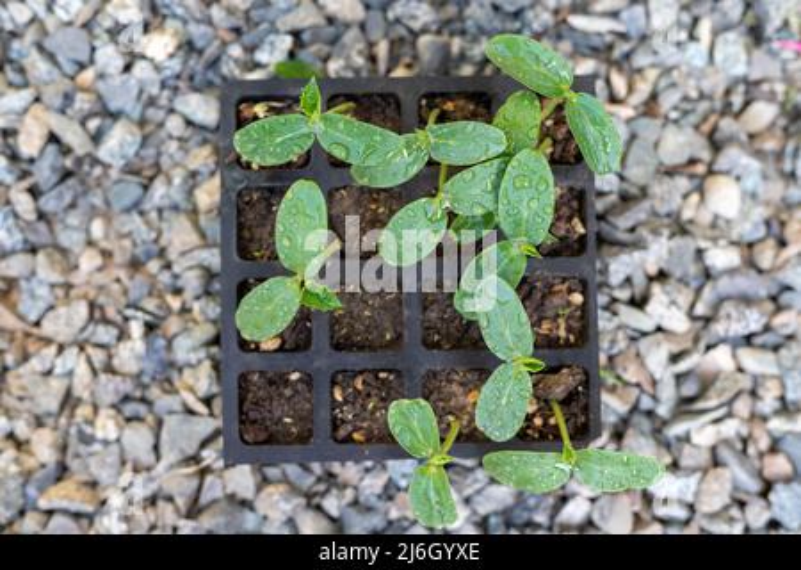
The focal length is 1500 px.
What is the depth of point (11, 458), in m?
0.80
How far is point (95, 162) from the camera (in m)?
0.81
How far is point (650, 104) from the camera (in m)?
0.83
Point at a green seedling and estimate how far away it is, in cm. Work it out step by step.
Pixel: (572, 464)
Edge pixels: (483, 462), (663, 471)
Span in pixels = √((663 - 483)² + (471 - 462)²) = 180 px
Physical span ≈ 8.3 cm
Distance = focal length × physical span / span in pixels = 1500 × 8.3 / 180 = 69.2 cm
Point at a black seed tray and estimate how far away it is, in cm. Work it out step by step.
Pixel: (412, 303)
Edge pixels: (319, 82), (454, 453)
Span in pixels = √((454 - 319)² + (453 - 82)²) = 395 px
Physical span ≈ 19.3 cm
Distance = focal length × physical span / span in pixels = 1500 × 19.3 / 395 = 73.3 cm
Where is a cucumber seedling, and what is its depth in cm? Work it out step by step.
Pixel: (296, 259)
Edge pixels: (266, 339), (319, 187)
Span in pixels = √((319 - 266)² + (339 - 187)²) = 161 px
Physical span ≈ 7.3 cm
Distance = focal length × physical span / span in pixels = 1500 × 7.3 / 161 = 68.0 cm
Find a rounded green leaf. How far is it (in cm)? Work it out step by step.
Pixel: (527, 198)
Edge pixels: (525, 239), (529, 148)
Span in pixels = √((529 - 525)² + (239 - 148)²) = 91 px
Physical span ≈ 4.1 cm
Distance = focal length × physical span / span in pixels = 1500 × 4.1 / 91 = 67.6 cm
